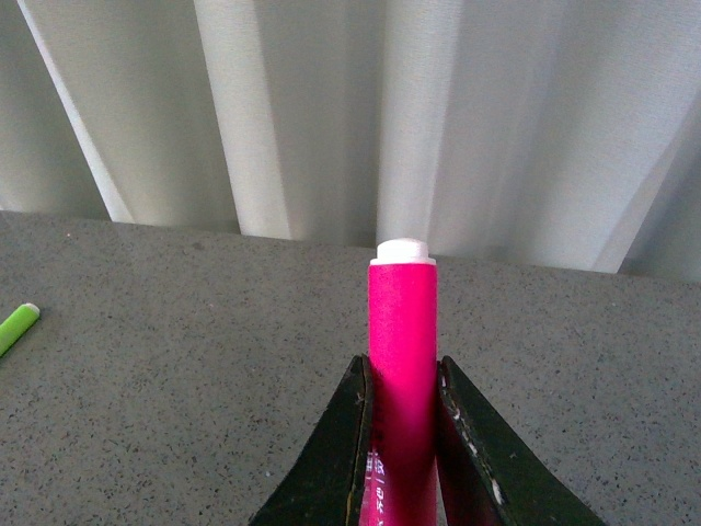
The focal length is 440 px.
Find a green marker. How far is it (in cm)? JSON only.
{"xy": [23, 318], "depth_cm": 35.2}
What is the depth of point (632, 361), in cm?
32.6
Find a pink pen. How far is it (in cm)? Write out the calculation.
Pixel: (400, 476)
Edge pixels: (373, 382), (435, 382)
Span in pixels = 435 - 373 = 62 px
Real span: about 1.2 cm
Depth = focal length * real span / span in pixels = 440 * 1.2 / 62 = 8.5 cm
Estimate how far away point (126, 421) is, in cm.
29.4
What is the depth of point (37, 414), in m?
0.30
